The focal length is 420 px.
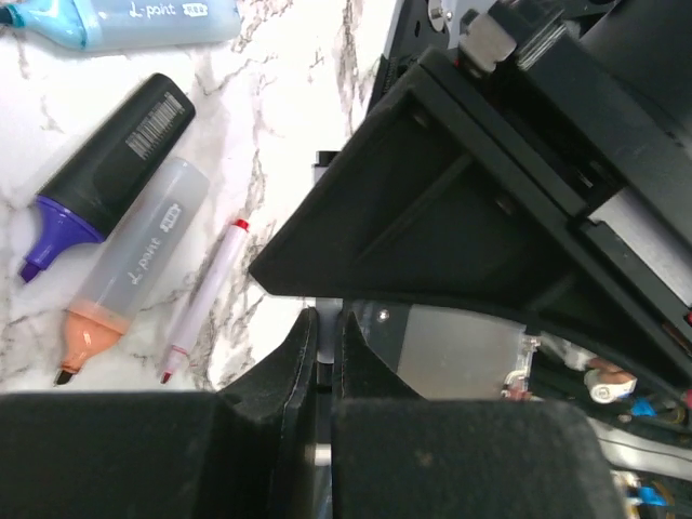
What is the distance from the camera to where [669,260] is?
88 mm

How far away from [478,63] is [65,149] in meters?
0.156

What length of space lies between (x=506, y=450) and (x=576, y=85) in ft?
0.248

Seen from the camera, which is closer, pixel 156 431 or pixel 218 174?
pixel 156 431

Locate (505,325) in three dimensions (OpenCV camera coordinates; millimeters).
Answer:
(228, 89, 615)

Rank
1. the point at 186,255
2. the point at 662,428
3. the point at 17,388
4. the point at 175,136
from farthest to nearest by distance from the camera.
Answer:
the point at 662,428 > the point at 186,255 > the point at 175,136 > the point at 17,388

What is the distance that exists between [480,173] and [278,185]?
0.165 metres

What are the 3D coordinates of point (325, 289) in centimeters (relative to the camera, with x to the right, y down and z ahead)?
(-0.7, 0.8, 13.2)

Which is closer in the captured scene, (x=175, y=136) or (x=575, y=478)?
(x=575, y=478)

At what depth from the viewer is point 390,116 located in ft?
0.344

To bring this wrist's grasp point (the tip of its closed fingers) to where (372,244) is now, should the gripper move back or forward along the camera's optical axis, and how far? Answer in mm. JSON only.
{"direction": "back", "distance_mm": 27}

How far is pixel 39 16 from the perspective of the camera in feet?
0.472

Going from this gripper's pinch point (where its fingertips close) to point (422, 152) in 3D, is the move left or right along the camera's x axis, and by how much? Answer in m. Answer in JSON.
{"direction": "right", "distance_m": 0.025}

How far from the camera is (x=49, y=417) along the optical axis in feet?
0.109

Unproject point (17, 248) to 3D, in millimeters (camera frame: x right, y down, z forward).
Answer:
(-119, -6, 150)

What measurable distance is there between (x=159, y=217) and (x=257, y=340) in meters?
0.095

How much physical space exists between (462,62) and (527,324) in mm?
65

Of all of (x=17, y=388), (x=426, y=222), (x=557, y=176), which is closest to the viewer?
(x=557, y=176)

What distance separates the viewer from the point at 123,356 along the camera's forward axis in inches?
7.20

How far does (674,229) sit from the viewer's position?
8.3 cm

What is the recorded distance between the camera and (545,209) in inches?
3.70

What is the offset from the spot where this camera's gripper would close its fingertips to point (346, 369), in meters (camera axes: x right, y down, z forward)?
(0.006, 0.004, -0.059)

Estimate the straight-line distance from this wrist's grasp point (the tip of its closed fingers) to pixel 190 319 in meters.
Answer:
0.088

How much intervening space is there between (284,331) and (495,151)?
0.638ft

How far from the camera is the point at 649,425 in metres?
0.892

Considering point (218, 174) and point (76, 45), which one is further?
point (218, 174)

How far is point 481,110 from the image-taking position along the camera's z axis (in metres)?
0.093
